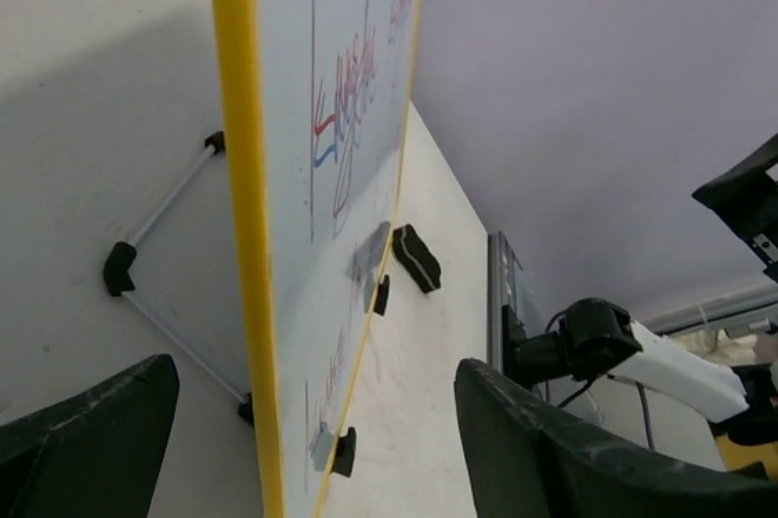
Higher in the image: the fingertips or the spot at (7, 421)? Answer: In the image, the fingertips appear higher than the spot at (7, 421).
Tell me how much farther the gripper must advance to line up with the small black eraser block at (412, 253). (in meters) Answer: The small black eraser block at (412, 253) is 0.29 m ahead.
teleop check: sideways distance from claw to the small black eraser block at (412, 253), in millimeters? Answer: 81 mm to the right or so.
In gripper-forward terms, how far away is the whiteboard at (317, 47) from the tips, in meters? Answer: 0.05 m or so.
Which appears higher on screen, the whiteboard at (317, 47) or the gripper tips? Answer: The whiteboard at (317, 47) is higher in the picture.
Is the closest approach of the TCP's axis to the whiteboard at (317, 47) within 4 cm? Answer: Nope.
